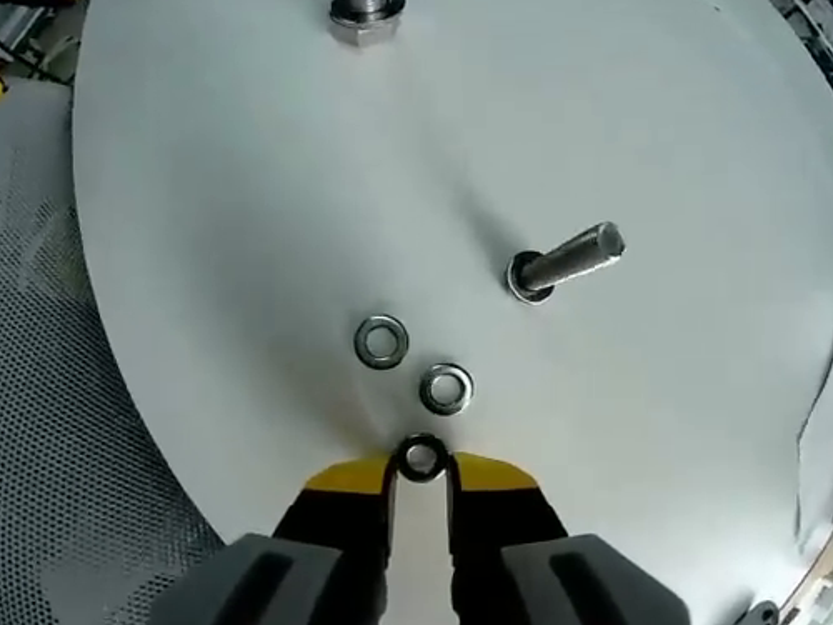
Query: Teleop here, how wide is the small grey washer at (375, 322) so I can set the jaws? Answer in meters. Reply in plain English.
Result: The breadth of the small grey washer at (375, 322) is about 0.020 meters.
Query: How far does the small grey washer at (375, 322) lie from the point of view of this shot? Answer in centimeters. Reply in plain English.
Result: The z-distance from the camera to the small grey washer at (375, 322) is 12.6 centimeters.
